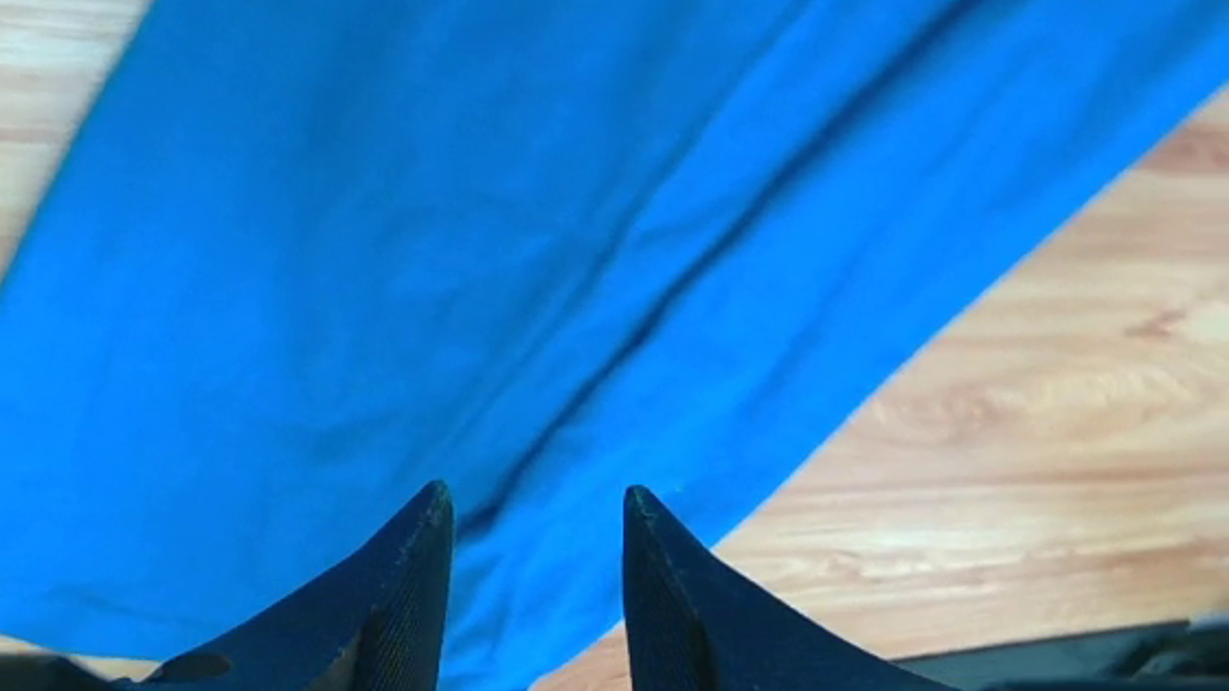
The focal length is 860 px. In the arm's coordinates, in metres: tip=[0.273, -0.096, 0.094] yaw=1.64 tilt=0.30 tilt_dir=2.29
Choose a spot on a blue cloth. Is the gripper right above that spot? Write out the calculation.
Blue cloth: at (549, 180)
Going straight down, the gripper lands at: (458, 265)
Error right in the picture ≈ 0.022 m
Error up in the picture ≈ 0.019 m
Picture right, in the arm's axes = (cos(yaw), sin(yaw)) = (cos(1.64), sin(1.64)) = (-0.069, 0.998)
Picture up, in the arm's axes = (-sin(yaw), cos(yaw)) = (-0.998, -0.069)
Move = error right × picture right + error up × picture up = 0.022 × (-0.069, 0.998) + 0.019 × (-0.998, -0.069) = (-0.020, 0.021) m
Target = tip + move = (0.273, -0.096) + (-0.020, 0.021) = (0.253, -0.075) m
Length of the move = √((-0.020)² + 0.021²) = 0.029 m
Lined up (within 0.02 m)? 0.029 ≥ 0.02, so no
